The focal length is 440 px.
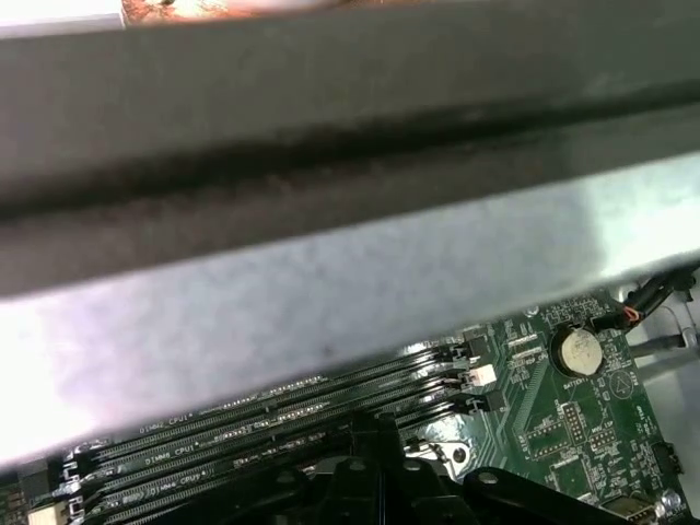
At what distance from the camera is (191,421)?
0.496 ft

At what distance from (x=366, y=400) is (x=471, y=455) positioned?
0.158ft

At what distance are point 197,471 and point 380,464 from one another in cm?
7.4

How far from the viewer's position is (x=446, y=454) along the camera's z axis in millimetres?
168

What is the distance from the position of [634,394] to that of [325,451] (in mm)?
142

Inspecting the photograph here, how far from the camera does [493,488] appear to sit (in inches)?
3.69

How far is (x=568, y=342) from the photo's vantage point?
0.605 feet

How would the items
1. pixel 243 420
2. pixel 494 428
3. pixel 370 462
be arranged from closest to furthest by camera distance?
pixel 370 462 → pixel 243 420 → pixel 494 428

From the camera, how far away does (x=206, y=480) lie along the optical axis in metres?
0.149

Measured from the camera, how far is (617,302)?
19.3 cm

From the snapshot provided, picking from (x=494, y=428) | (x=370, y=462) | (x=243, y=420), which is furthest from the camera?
(x=494, y=428)

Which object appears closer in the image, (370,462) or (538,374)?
(370,462)

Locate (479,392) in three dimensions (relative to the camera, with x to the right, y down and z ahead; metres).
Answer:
(0.051, 0.048, 0.166)

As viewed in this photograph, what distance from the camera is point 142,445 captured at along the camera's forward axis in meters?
0.147

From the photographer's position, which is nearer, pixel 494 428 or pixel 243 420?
pixel 243 420

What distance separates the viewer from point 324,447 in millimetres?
162

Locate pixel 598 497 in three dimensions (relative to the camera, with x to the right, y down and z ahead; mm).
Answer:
(105, 96, 179)

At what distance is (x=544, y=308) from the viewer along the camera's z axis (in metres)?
0.192

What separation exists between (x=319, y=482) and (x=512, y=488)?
0.043m

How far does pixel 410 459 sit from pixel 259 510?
0.043 metres

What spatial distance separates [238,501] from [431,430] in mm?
100

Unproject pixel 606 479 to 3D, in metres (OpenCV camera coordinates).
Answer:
(0.109, 0.090, 0.181)

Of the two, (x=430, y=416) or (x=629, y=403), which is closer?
(x=430, y=416)
